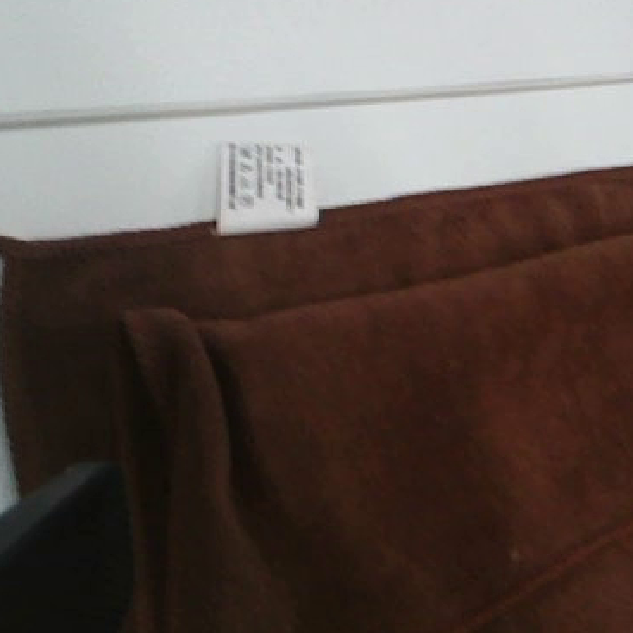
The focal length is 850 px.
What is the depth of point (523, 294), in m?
0.26
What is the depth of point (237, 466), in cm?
21.0
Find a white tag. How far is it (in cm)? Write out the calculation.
Location: (266, 187)
Edge pixels: (217, 190), (310, 184)
Size in the image = sqrt((310 - 217)^2 + (190 - 184)^2) = 93 px
True size: about 2.6 cm
Depth = focal length * true size / size in the image = 850 * 2.6 / 93 = 23.8 cm
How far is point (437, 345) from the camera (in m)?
0.25
